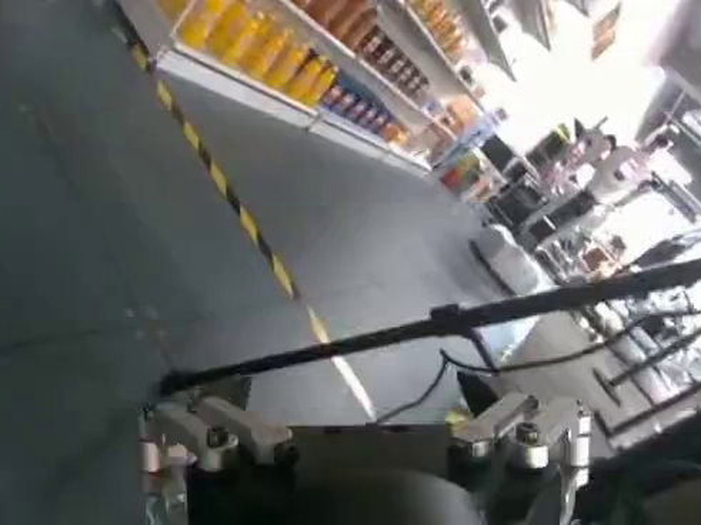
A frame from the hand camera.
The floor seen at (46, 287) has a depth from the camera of 0.72 m.
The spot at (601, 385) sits 3.65 m from the camera.
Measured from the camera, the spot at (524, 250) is 3.37 m away.
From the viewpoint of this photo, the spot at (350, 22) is 1.99 m away.
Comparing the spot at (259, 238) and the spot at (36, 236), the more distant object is the spot at (259, 238).
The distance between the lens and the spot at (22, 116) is 0.94 m.
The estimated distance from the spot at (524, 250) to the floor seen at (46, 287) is 3.16 m.
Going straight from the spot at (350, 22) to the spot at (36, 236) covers 1.64 m.
